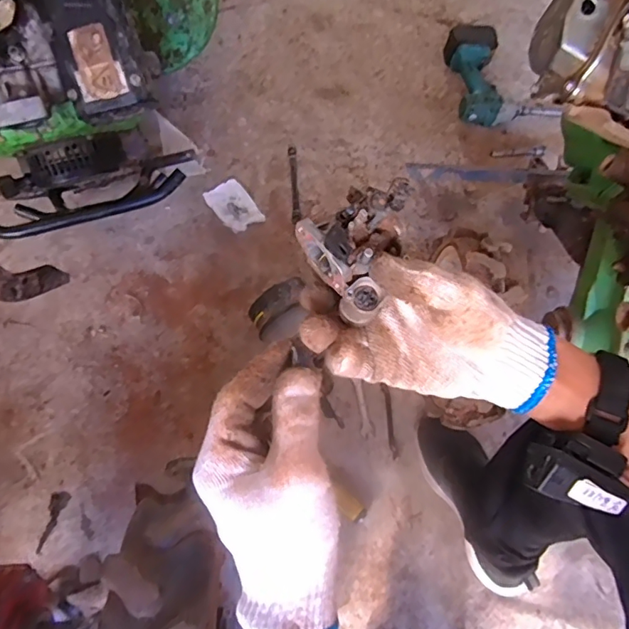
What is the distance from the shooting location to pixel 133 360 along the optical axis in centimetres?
89.2

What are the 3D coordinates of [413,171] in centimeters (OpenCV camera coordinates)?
(18.9, -27.1, 92.5)

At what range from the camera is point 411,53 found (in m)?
1.311

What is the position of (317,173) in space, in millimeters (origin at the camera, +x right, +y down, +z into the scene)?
(8, -318, 1104)

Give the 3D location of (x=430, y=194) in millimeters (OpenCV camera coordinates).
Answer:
(266, -274, 1112)

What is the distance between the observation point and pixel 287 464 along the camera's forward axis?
27.6 centimetres

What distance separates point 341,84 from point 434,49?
296 millimetres

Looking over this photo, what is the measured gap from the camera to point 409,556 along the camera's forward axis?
0.785m

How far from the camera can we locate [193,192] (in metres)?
1.041

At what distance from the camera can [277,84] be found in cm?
124.9

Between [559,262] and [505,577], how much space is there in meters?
0.626

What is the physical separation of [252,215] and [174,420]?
44.3cm

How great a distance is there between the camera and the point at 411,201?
1112mm

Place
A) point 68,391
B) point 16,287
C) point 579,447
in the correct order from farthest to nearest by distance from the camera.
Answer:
point 68,391 → point 16,287 → point 579,447

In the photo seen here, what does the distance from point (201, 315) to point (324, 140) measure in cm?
54.3

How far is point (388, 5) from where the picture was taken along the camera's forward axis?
4.602 ft

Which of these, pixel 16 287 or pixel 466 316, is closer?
pixel 466 316

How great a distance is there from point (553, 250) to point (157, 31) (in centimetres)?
90.0

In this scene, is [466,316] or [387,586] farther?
[387,586]

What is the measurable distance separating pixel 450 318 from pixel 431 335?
2.8 centimetres

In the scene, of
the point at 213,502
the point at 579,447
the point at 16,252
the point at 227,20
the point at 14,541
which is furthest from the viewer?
the point at 227,20

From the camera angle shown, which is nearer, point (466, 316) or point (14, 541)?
point (466, 316)

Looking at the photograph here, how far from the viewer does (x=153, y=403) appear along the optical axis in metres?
0.872
